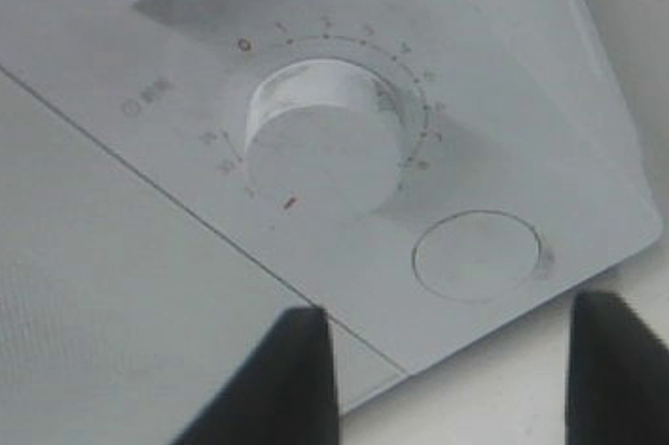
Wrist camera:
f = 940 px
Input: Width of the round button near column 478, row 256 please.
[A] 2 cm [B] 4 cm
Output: [B] 4 cm
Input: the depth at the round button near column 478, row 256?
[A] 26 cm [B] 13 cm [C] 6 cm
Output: [A] 26 cm
